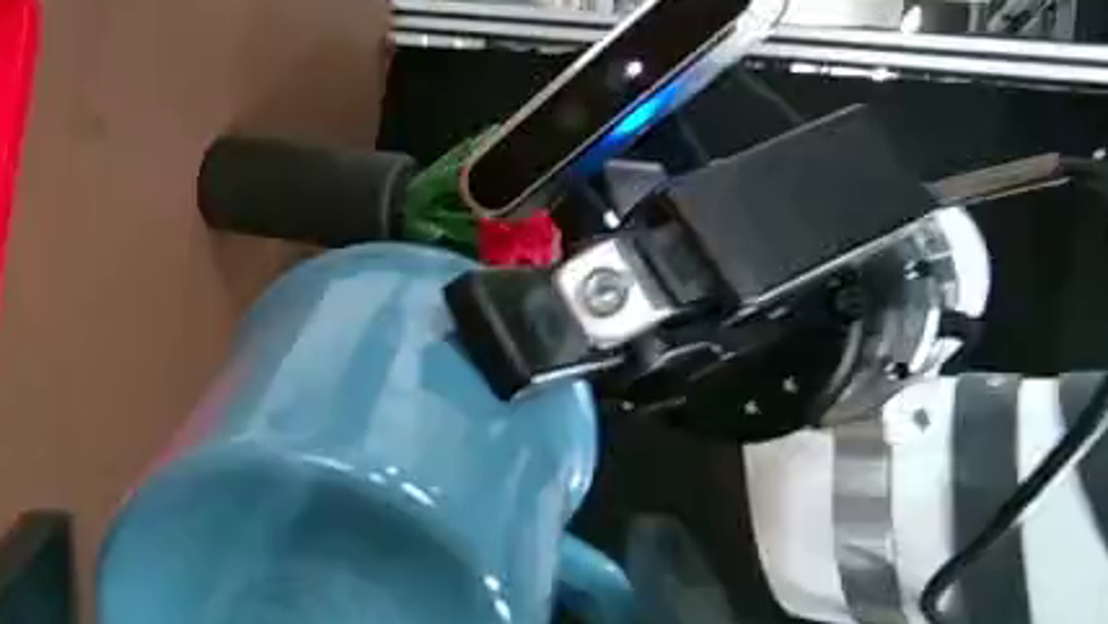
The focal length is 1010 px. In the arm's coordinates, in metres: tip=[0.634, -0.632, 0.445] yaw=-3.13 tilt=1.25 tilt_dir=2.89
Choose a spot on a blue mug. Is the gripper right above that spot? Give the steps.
Blue mug: at (327, 560)
Going straight down, the gripper lands: left of the image
Error right in the image ≈ 0.009 m
Error up in the image ≈ -0.015 m
Image right, in the arm's axes = (cos(yaw), sin(yaw)) = (cos(-3.13), sin(-3.13)) = (-1.000, -0.012)
Image up, in the arm's axes = (-sin(yaw), cos(yaw)) = (0.012, -1.000)
Move = error right * image right + error up * image up = 0.009 * (-1.000, -0.012) + (-0.015) * (0.012, -1.000) = (-0.009, 0.015) m
Goal = tip + move = (0.634, -0.632) + (-0.009, 0.015) = (0.625, -0.617) m
Distance to move = sqrt((-0.009)^2 + 0.015^2) = 0.017 m
Lined up (within 0.02 m)? 0.017 < 0.02, so yes
